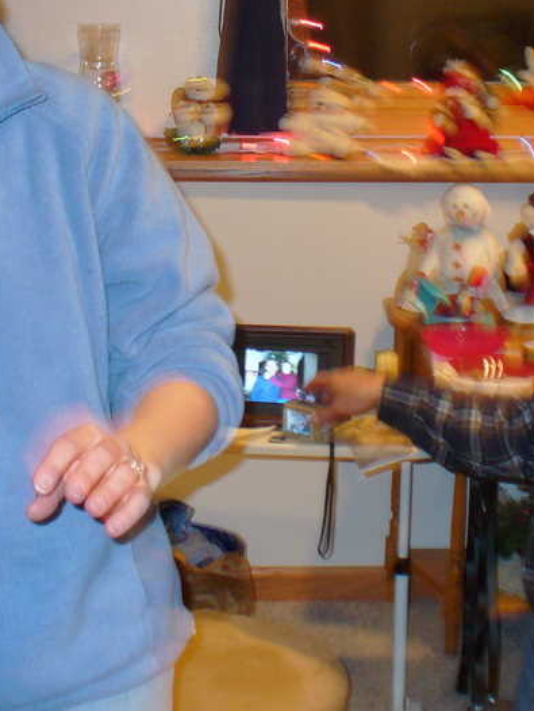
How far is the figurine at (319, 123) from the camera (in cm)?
336.5
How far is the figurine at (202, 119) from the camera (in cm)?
334.5
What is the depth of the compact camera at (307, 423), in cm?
240.0
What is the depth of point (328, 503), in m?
2.392
